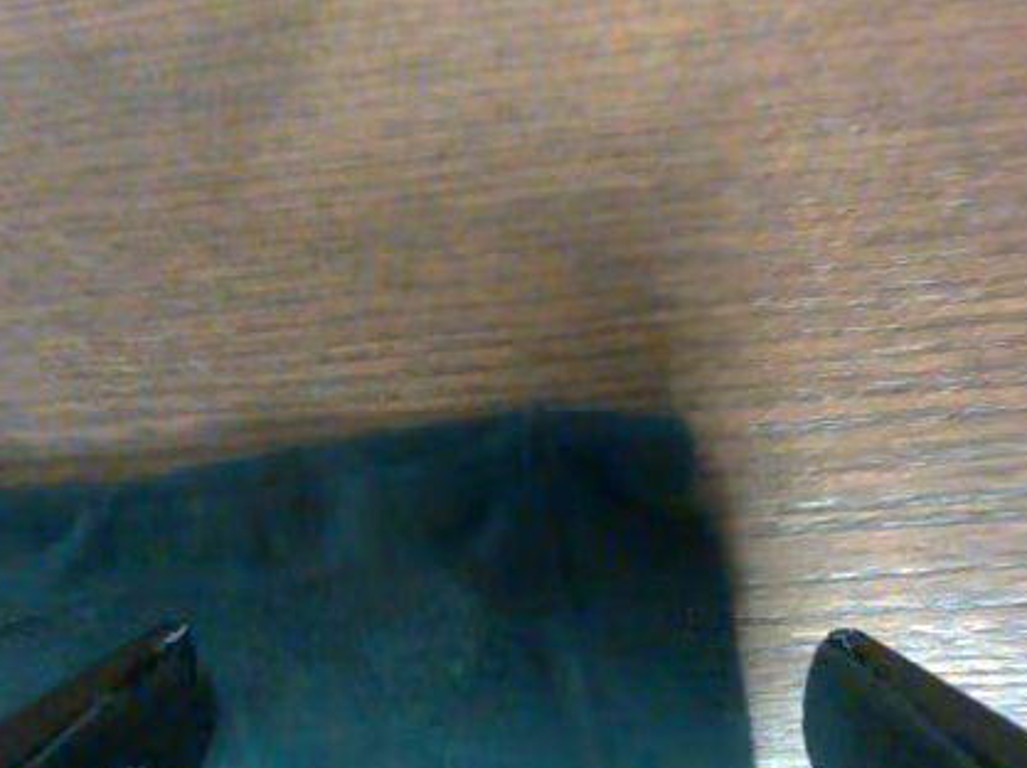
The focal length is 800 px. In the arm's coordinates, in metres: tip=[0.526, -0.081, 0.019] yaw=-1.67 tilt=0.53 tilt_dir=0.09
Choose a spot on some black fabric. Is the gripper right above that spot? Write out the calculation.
Black fabric: pixel (449, 589)
Spot straight below the gripper: (522, 626)
Gap right in the picture: about -0.012 m
Gap up in the picture: about 0.005 m
Picture right, in the arm's axes = (cos(yaw), sin(yaw)) = (cos(-1.67), sin(-1.67)) = (-0.099, -0.995)
Picture up, in the arm's axes = (-sin(yaw), cos(yaw)) = (0.995, -0.099)
Move = gap right * picture right + gap up * picture up = -0.012 * (-0.099, -0.995) + 0.005 * (0.995, -0.099) = (0.006, 0.011) m
Target = tip + move = (0.526, -0.081) + (0.006, 0.011) = (0.532, -0.070) m
Length of the move = sqrt(0.006^2 + 0.011^2) = 0.013 m
Lined up (within 0.02 m)? 0.013 < 0.02, so yes
